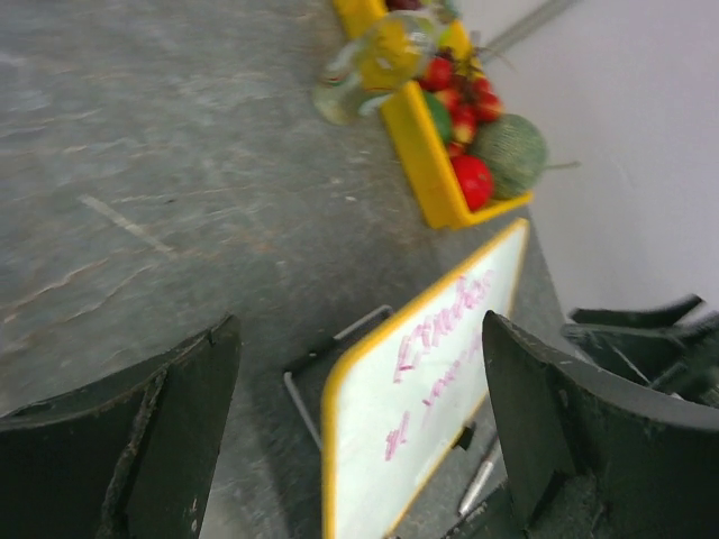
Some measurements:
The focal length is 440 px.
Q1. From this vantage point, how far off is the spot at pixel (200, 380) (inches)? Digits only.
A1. 4.5

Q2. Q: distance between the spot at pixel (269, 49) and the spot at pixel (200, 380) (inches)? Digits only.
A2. 16.8

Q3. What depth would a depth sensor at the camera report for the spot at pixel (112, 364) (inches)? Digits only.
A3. 10.5

